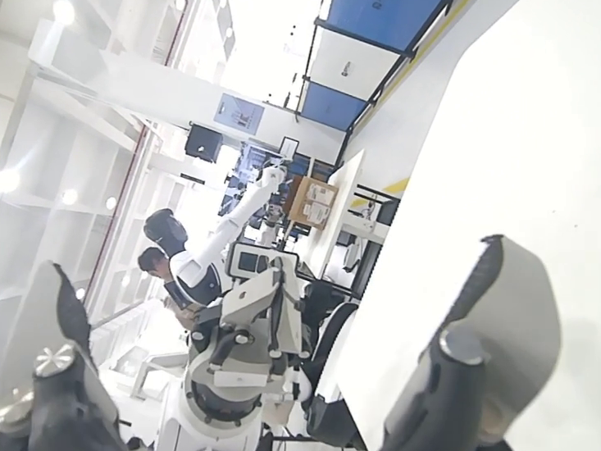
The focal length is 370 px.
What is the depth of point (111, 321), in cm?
554.4
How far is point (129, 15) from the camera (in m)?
4.888
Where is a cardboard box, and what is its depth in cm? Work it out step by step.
Location: (312, 201)
Edges: (305, 224), (320, 181)
Apparent span = √((320 − 305)² + (224 − 181)²) = 46 px
True span ≈ 22.8 cm
Distance from the camera = focal length × true span ÷ apparent span = 370 × 22.8 ÷ 46 = 183.4 cm
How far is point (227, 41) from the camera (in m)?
5.732
